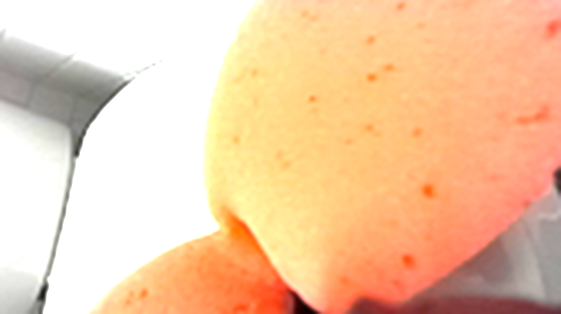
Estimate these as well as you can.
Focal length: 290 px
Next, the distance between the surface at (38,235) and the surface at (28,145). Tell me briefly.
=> The distance is about 144 mm.
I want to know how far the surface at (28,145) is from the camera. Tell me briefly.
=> Depth: 462 mm.
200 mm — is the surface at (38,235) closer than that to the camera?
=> No.
